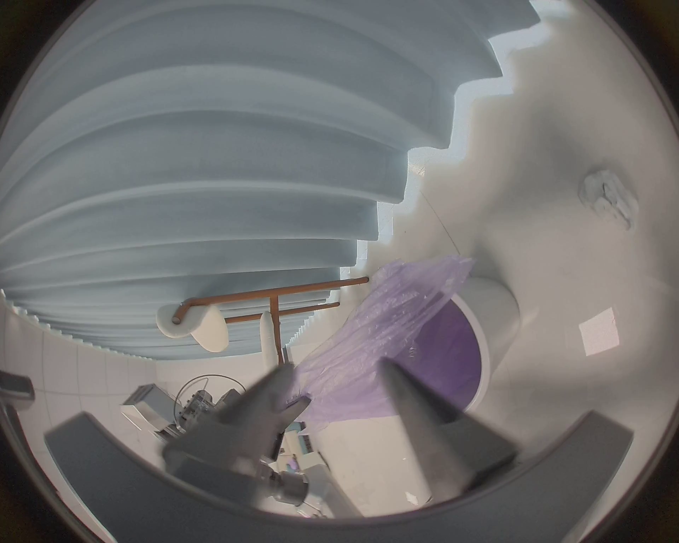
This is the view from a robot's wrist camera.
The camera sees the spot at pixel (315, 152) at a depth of 35.3 cm.
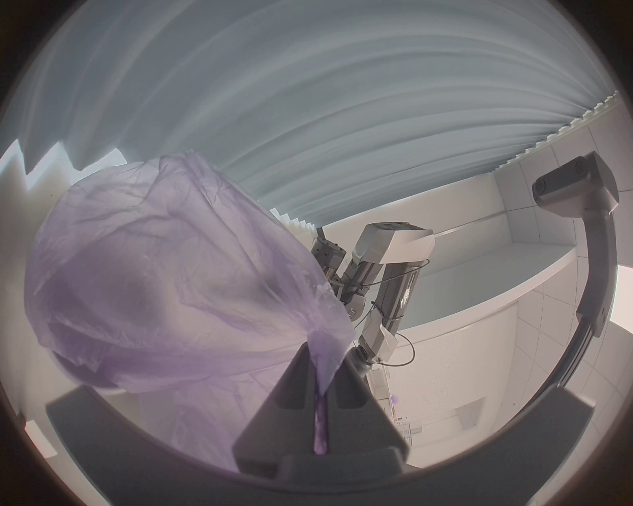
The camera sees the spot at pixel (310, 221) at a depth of 188.7 cm.
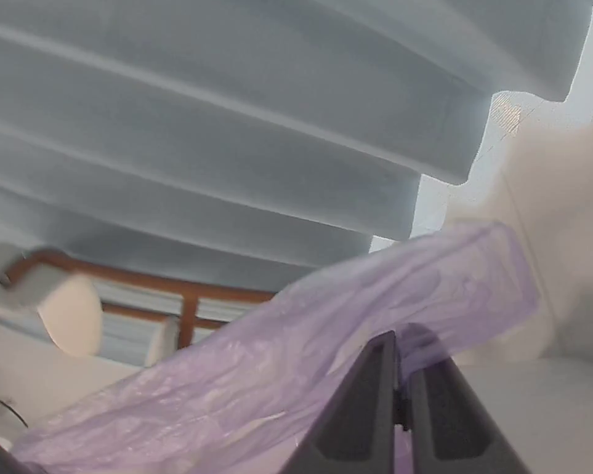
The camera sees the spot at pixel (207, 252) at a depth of 77.6 cm.
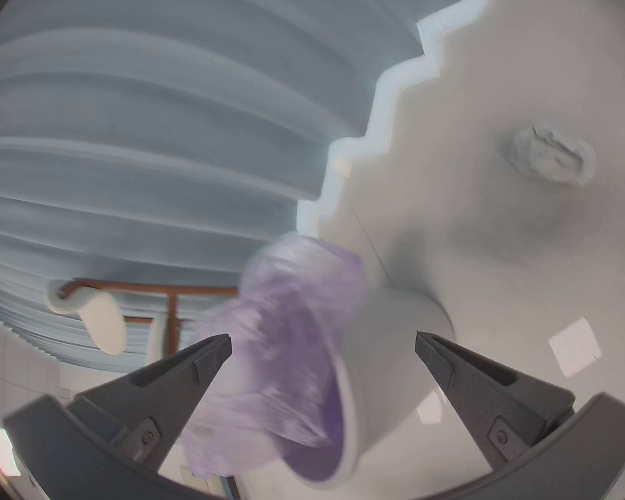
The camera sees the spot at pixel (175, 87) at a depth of 29.0 cm.
